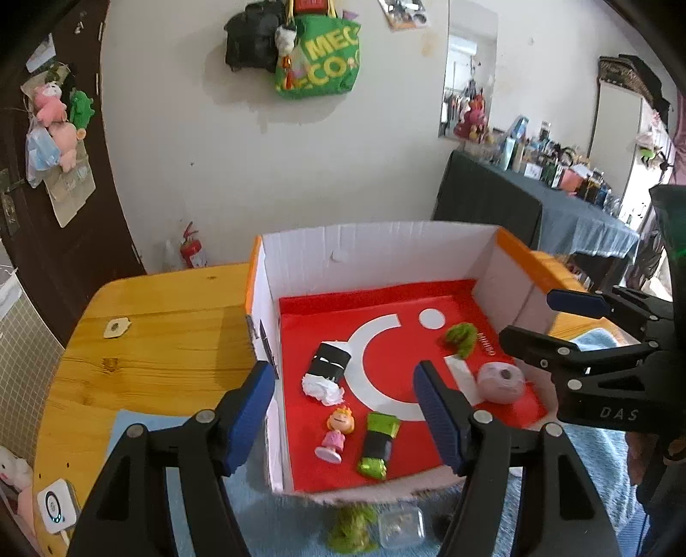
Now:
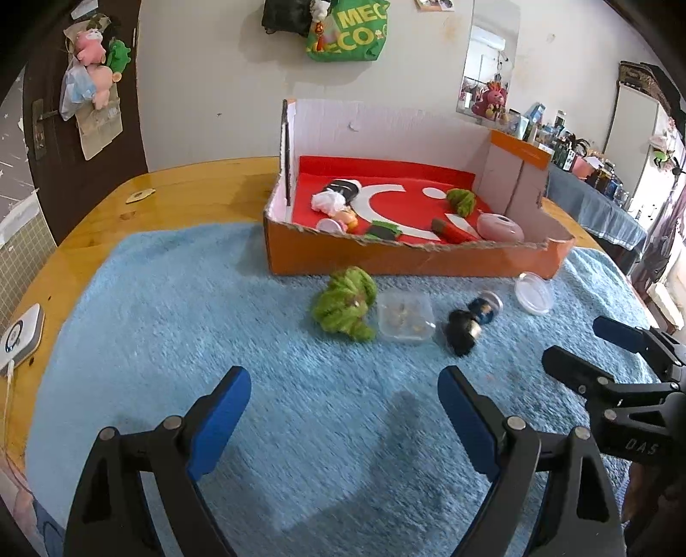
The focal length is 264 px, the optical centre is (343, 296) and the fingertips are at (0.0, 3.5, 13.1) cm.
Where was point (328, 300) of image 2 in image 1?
[338, 544]
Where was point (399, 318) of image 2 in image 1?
[397, 533]
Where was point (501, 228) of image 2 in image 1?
[504, 392]
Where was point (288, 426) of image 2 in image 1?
out of view
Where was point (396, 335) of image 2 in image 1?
[395, 545]
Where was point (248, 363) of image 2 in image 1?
out of view
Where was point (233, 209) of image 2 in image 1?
[220, 382]
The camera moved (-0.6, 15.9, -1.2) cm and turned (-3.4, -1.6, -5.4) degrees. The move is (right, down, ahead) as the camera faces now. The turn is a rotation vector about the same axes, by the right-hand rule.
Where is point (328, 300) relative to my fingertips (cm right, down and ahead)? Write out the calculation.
In image 1: (338, 544)
Lens distortion: too large to triangulate
Depth ≈ 14.4 cm
Right of the camera = (x - centre x) × depth / focal length = (328 - 343) × 14.4 / 264 = -0.8 cm
Down from the camera = (y - centre y) × depth / focal length = (300 - 296) × 14.4 / 264 = 0.2 cm
Offset = (right, down, depth) - fingertips = (-0.8, 0.2, 14.4) - (0.0, 3.5, 13.1) = (-0.8, -3.3, 1.3) cm
Between the fingers? no
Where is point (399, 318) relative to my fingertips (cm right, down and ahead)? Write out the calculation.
In image 1: (397, 533)
Lens distortion: too large to triangulate
Depth ≈ 15.8 cm
Right of the camera = (x - centre x) × depth / focal length = (399 - 343) × 15.8 / 264 = 3.4 cm
Down from the camera = (y - centre y) × depth / focal length = (318 - 296) × 15.8 / 264 = 1.3 cm
Offset = (right, down, depth) - fingertips = (3.4, 1.3, 15.8) - (0.0, 3.5, 13.1) = (3.4, -2.2, 2.7) cm
Between the fingers? no
